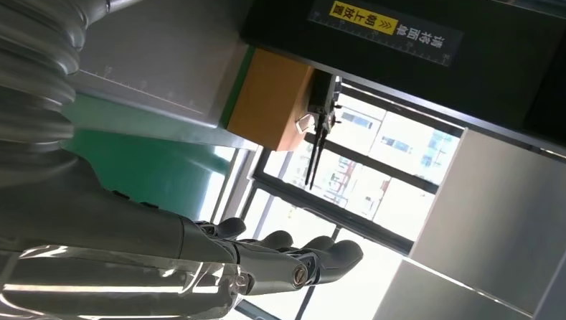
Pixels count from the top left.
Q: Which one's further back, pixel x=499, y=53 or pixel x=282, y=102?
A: pixel x=282, y=102
